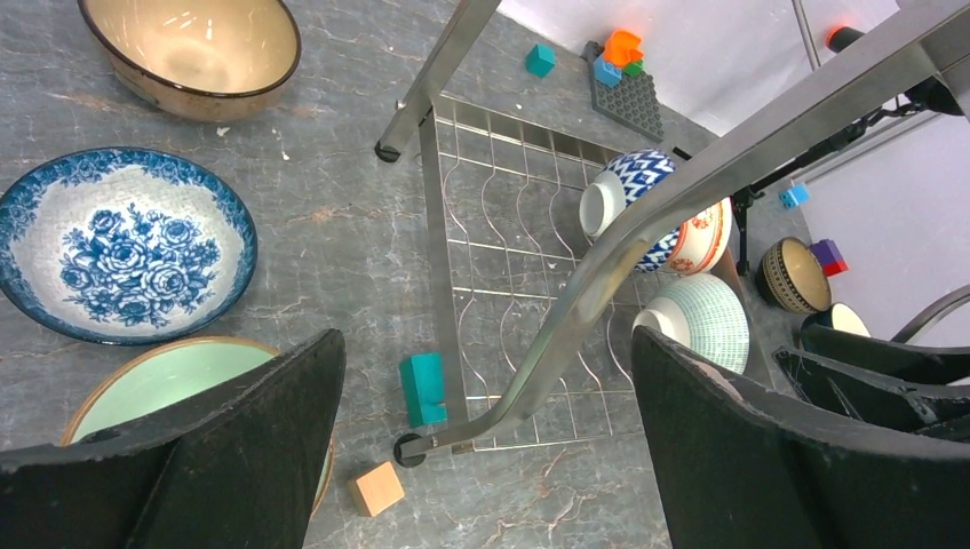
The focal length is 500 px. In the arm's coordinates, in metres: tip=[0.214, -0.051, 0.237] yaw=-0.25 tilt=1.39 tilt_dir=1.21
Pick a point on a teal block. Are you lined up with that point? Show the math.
Teal block: at (422, 376)
Spot straight below the gripper: (311, 442)
Error right in the image ≈ 0.066 m
Error up in the image ≈ 0.048 m
Image right, in the arm's axes = (cos(yaw), sin(yaw)) = (cos(-0.25), sin(-0.25)) = (0.969, -0.247)
Image up, in the arm's axes = (-sin(yaw), cos(yaw)) = (0.247, 0.969)
Move = error right * image right + error up * image up = 0.066 * (0.969, -0.247) + 0.048 * (0.247, 0.969) = (0.076, 0.030) m
New position = tip + move = (0.214, -0.051) + (0.076, 0.030) = (0.290, -0.021) m
Length of the move = sqrt(0.076^2 + 0.030^2) = 0.082 m
Lined up (within 0.02 m)? 0.082 >= 0.02, so no
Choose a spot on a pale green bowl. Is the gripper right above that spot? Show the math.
Pale green bowl: at (190, 365)
Spot straight below the gripper: (311, 442)
Error right in the image ≈ -0.080 m
Error up in the image ≈ 0.026 m
Image right, in the arm's axes = (cos(yaw), sin(yaw)) = (cos(-0.25), sin(-0.25)) = (0.969, -0.247)
Image up, in the arm's axes = (-sin(yaw), cos(yaw)) = (0.247, 0.969)
Move = error right * image right + error up * image up = -0.080 * (0.969, -0.247) + 0.026 * (0.247, 0.969) = (-0.071, 0.045) m
New position = tip + move = (0.214, -0.051) + (-0.071, 0.045) = (0.143, -0.006) m
Length of the move = sqrt((-0.071)^2 + 0.045^2) = 0.084 m
Lined up (within 0.02 m)? 0.084 >= 0.02, so no
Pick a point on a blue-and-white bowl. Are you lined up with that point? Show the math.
Blue-and-white bowl: at (129, 229)
Spot straight below the gripper: (311, 442)
Error right in the image ≈ -0.133 m
Error up in the image ≈ 0.116 m
Image right, in the arm's axes = (cos(yaw), sin(yaw)) = (cos(-0.25), sin(-0.25)) = (0.969, -0.247)
Image up, in the arm's axes = (-sin(yaw), cos(yaw)) = (0.247, 0.969)
Move = error right * image right + error up * image up = -0.133 * (0.969, -0.247) + 0.116 * (0.247, 0.969) = (-0.100, 0.145) m
New position = tip + move = (0.214, -0.051) + (-0.100, 0.145) = (0.114, 0.094) m
Length of the move = sqrt((-0.100)^2 + 0.145^2) = 0.176 m
Lined up (within 0.02 m)? 0.176 >= 0.02, so no
